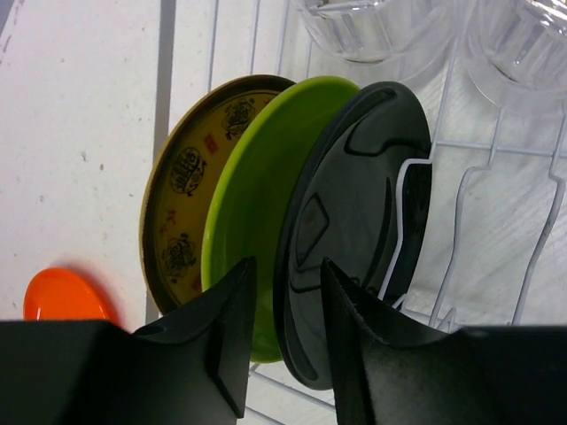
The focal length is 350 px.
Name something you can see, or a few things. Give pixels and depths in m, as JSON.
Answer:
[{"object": "dark plate", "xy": [354, 221], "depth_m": 0.162}, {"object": "brown-yellow patterned plate", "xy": [182, 195], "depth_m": 0.165}, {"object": "lime green plate", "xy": [257, 195], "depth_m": 0.142}]

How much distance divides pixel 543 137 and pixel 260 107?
0.539ft

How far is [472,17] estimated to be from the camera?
8.14 inches

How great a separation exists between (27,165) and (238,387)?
0.432 meters

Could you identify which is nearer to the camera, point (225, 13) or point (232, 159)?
point (232, 159)

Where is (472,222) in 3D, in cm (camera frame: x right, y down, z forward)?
(11.7, 0.3, 22.2)

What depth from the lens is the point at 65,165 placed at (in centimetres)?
37.2

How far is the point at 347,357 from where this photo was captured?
0.078m

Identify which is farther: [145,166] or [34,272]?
[34,272]

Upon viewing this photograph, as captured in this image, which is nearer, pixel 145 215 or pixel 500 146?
pixel 145 215

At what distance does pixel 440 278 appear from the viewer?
23.5 cm

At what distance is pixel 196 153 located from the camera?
0.164m

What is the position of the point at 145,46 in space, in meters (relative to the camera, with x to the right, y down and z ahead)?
(-0.130, -0.153, 0.308)

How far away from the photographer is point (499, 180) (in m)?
0.213

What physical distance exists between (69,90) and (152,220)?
0.969 ft

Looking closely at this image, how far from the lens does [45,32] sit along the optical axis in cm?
35.7

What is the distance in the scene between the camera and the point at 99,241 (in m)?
0.366

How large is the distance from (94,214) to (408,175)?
0.323m
